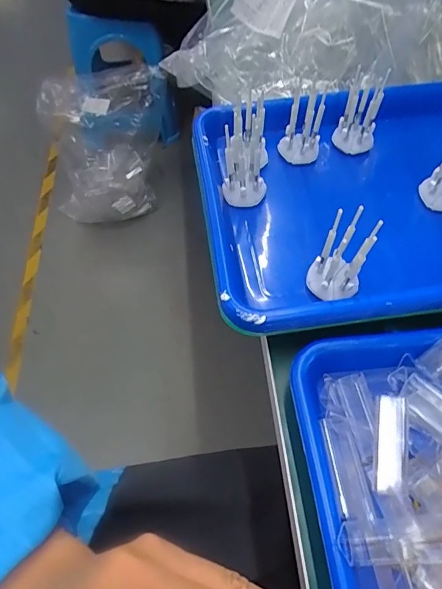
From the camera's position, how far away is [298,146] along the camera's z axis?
398 millimetres

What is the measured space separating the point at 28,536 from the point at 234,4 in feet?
1.539

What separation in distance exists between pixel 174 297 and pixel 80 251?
0.364 meters

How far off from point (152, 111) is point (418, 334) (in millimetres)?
1208

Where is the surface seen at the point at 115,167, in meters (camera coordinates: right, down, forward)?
(-0.335, -0.403, 1.324)

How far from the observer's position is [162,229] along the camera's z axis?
54.11 inches

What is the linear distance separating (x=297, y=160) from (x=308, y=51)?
131 millimetres

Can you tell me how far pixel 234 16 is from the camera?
16.85 inches

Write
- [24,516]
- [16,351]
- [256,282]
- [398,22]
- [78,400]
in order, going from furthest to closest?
[78,400] > [16,351] > [398,22] > [256,282] > [24,516]

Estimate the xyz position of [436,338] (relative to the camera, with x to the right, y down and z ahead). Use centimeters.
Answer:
(15.4, 3.2, 29.6)

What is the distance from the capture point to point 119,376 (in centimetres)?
133.0

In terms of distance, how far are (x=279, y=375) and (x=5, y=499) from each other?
190 mm

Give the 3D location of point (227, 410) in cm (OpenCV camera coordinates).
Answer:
(2.2, 40.8, 145.9)

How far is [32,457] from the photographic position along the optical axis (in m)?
0.244

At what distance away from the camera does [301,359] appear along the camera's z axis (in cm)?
29.0

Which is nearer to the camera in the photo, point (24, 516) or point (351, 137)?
point (24, 516)

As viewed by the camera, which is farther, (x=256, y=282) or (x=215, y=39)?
(x=215, y=39)

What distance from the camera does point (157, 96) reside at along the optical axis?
124.2 cm

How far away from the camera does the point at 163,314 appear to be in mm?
1316

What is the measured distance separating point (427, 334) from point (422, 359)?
2.0cm

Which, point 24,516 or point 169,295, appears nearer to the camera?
point 24,516

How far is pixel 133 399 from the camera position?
4.509ft

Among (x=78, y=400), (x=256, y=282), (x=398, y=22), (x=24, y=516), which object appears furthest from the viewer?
(x=78, y=400)
